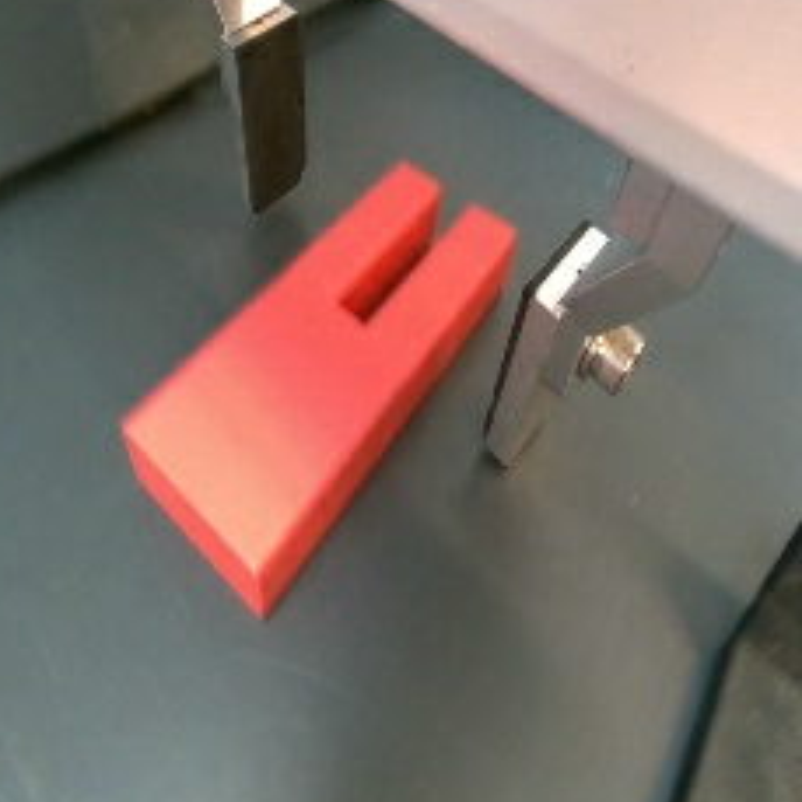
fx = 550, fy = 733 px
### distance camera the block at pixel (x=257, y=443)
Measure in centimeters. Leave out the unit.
11.2

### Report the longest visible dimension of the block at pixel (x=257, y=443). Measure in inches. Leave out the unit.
3.9

